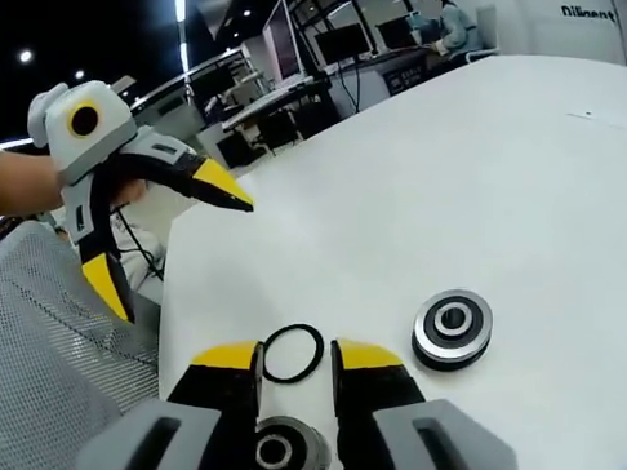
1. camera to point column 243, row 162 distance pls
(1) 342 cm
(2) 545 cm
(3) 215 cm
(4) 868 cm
(1)
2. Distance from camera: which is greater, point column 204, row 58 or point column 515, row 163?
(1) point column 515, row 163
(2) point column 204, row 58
(2)
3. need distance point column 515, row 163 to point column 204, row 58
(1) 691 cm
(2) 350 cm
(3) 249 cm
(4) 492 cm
(4)
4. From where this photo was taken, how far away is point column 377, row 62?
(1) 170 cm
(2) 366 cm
(1)
